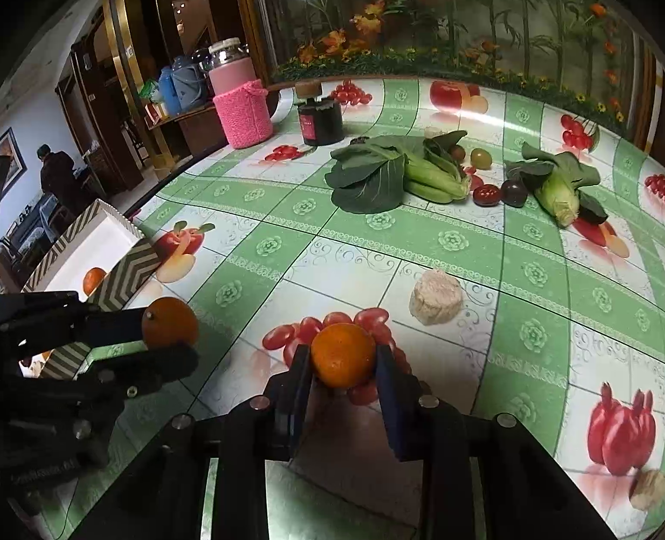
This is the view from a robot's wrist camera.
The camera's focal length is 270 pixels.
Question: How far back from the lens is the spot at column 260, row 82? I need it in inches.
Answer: 12.7 in

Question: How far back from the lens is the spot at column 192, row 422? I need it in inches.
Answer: 2.6 in

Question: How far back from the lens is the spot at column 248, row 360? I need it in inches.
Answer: 5.5 in

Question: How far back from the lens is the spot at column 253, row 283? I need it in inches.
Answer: 7.1 in

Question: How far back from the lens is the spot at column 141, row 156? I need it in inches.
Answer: 126.1 in

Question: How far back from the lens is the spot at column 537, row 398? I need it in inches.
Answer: 3.8 in

